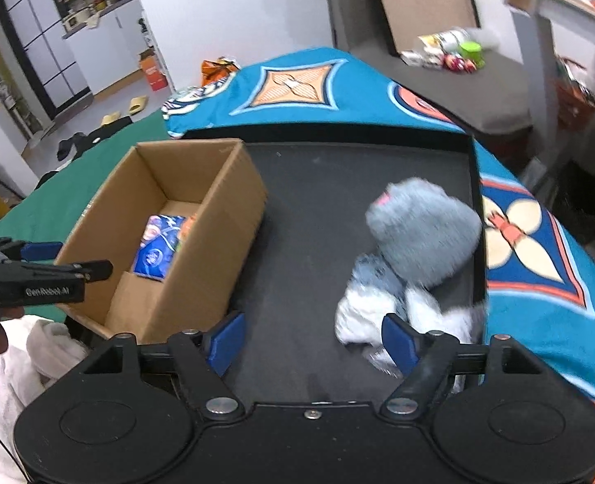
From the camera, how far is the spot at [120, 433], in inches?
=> about 1.7 in
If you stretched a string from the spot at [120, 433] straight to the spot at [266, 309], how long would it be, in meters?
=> about 0.234 m
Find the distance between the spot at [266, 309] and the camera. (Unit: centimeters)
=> about 27.5 cm
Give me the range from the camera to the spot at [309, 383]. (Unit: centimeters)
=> about 23.1 cm
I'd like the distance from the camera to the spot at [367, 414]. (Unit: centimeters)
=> about 5.4 cm
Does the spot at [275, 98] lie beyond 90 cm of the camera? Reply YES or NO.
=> NO
